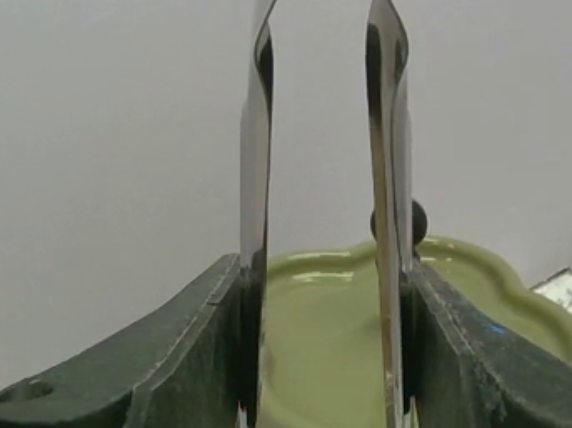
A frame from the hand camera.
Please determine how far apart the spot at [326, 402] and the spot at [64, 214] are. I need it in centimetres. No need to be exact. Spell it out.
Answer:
Twenty-five centimetres.
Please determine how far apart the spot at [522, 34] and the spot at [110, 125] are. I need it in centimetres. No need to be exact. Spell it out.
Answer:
Forty-one centimetres.
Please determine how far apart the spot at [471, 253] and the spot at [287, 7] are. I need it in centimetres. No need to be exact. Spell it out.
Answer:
Twenty-three centimetres.
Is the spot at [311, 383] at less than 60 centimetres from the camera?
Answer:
Yes.
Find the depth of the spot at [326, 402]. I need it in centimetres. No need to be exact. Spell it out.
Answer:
Thirty-one centimetres.
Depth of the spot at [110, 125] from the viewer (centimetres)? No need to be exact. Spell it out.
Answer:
Forty-six centimetres.
